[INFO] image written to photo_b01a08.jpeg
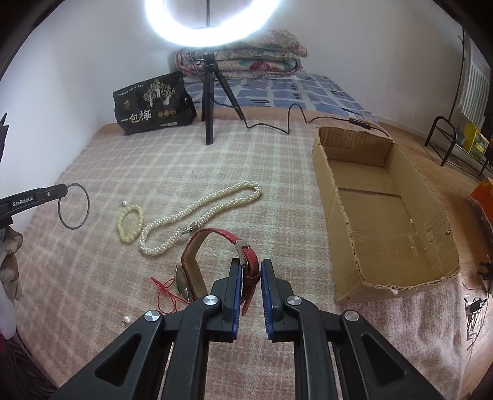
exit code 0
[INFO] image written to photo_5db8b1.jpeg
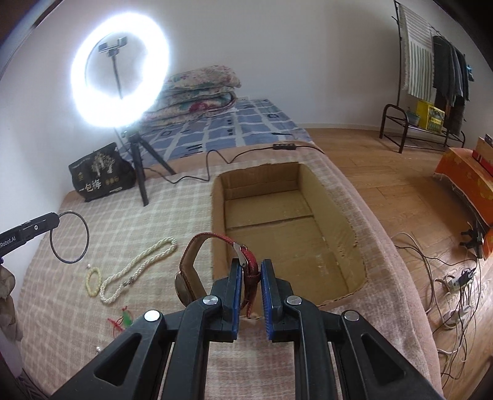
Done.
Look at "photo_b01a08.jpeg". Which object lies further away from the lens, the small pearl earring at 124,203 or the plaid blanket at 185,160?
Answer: The plaid blanket
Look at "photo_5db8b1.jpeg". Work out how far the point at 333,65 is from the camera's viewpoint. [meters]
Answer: About 1.154 meters
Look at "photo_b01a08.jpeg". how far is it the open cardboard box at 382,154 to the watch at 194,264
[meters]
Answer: About 0.360 meters
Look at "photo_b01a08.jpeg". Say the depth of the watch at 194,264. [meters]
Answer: About 0.151 meters
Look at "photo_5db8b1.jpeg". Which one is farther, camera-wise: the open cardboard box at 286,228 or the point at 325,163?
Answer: The point at 325,163
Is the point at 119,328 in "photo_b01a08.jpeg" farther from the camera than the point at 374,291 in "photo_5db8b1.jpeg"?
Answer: No
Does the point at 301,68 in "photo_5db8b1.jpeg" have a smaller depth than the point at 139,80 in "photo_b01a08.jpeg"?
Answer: No
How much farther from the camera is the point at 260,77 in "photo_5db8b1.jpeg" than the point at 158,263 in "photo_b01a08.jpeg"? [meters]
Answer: 1.060 meters
